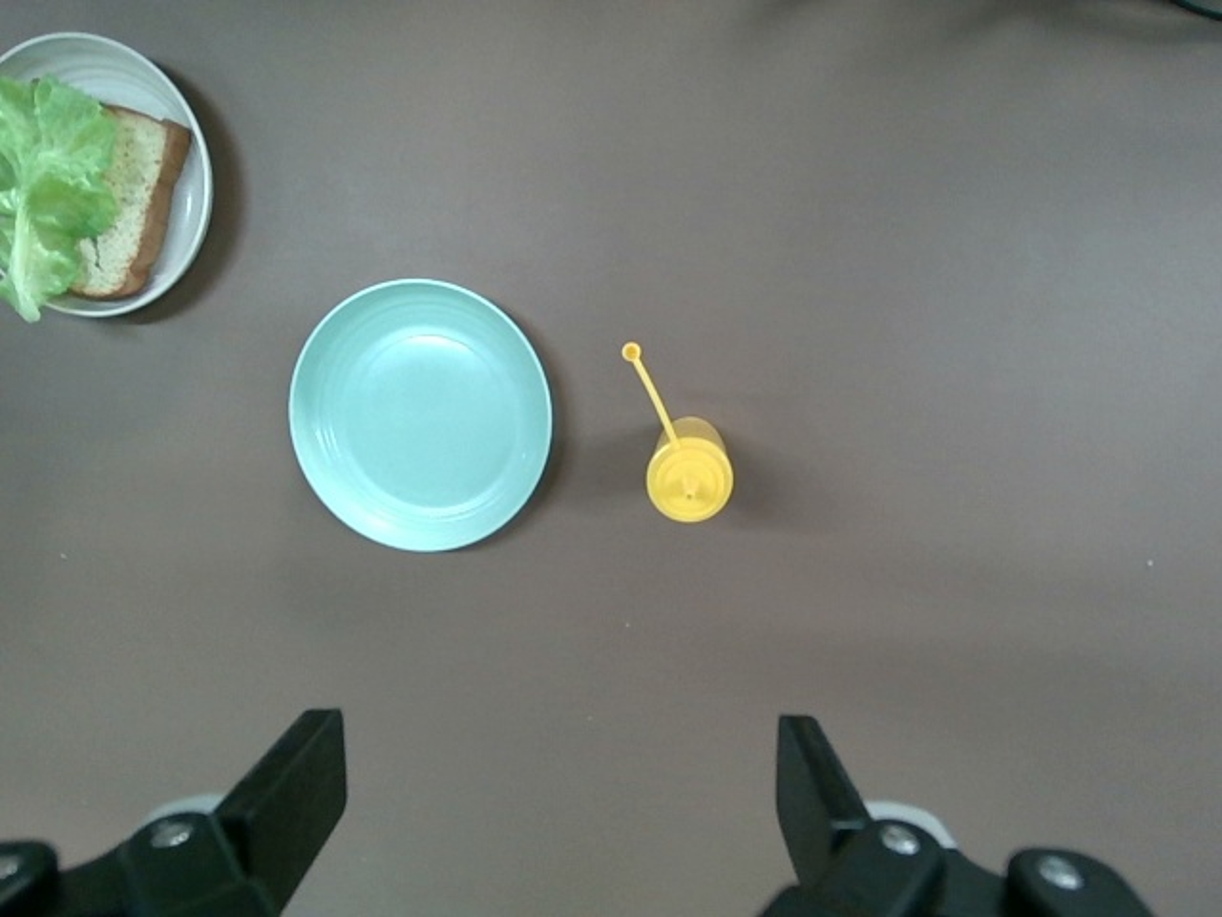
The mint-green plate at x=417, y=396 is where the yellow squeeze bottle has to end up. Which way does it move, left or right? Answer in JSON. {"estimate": "left"}
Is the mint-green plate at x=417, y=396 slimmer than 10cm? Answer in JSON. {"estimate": false}
